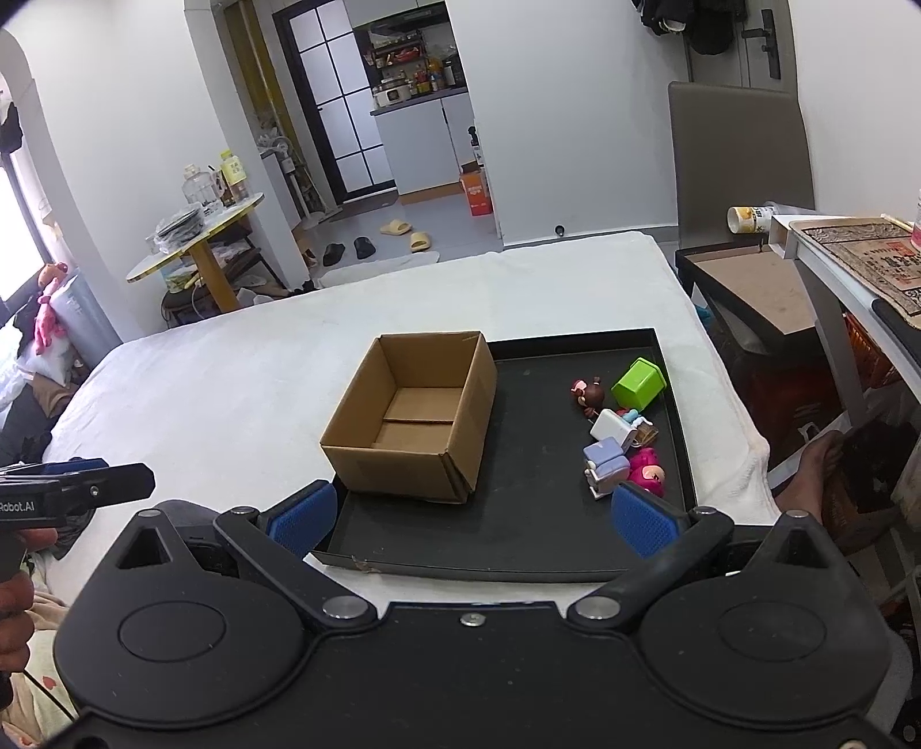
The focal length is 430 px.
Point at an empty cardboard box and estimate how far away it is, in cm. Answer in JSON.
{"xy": [412, 415], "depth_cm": 57.9}
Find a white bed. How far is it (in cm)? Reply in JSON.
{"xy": [231, 369], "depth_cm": 83.9}
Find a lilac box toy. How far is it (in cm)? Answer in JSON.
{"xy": [605, 468], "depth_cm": 41.6}
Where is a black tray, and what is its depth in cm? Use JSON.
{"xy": [518, 536], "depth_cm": 42.7}
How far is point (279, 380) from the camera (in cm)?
75.6
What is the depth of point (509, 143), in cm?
157.8
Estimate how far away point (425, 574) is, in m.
0.407
